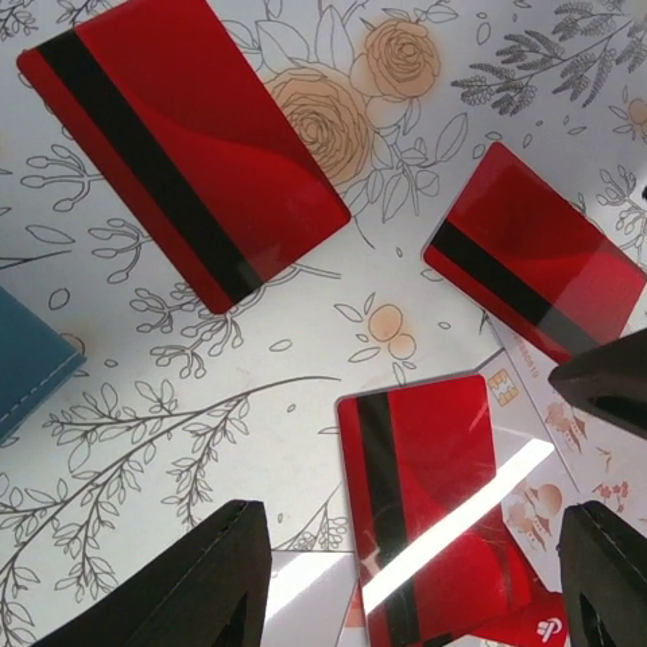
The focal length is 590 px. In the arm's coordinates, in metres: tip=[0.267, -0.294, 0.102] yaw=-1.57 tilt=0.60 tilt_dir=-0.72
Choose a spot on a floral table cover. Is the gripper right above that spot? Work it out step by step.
Floral table cover: pixel (188, 425)
Spot straight below the gripper: (293, 434)
Offset right in the image: about -0.030 m
Offset up in the image: about 0.005 m
Image right, in the arm's axes = (cos(yaw), sin(yaw)) = (cos(-1.57), sin(-1.57)) = (0.001, -1.000)
Image up, in the arm's axes = (-sin(yaw), cos(yaw)) = (1.000, 0.001)
Move = offset right * image right + offset up * image up = -0.030 * (0.001, -1.000) + 0.005 * (1.000, 0.001) = (0.005, 0.030) m
Target = tip + move = (0.267, -0.294) + (0.005, 0.030) = (0.272, -0.264) m
Length of the move = sqrt(0.005^2 + 0.030^2) = 0.030 m
Lined up (within 0.02 m)? 0.030 >= 0.02, so no
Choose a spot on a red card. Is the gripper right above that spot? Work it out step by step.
Red card: pixel (144, 80)
Spot straight below the gripper: (293, 434)
Offset right in the image: about -0.042 m
Offset up in the image: about 0.103 m
Image right, in the arm's axes = (cos(yaw), sin(yaw)) = (cos(-1.57), sin(-1.57)) = (0.001, -1.000)
Image up, in the arm's axes = (-sin(yaw), cos(yaw)) = (1.000, 0.001)
Move = offset right * image right + offset up * image up = -0.042 * (0.001, -1.000) + 0.103 * (1.000, 0.001) = (0.103, 0.042) m
Target = tip + move = (0.267, -0.294) + (0.103, 0.042) = (0.370, -0.252) m
Length of the move = sqrt(0.103^2 + 0.042^2) = 0.111 m
Lined up (within 0.02 m)? 0.111 >= 0.02, so no
